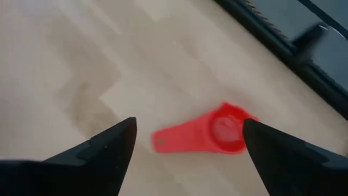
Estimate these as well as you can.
Hey, is the red cup @ 209,133 within 10 centimeters of your fingertips right now? Answer: nope
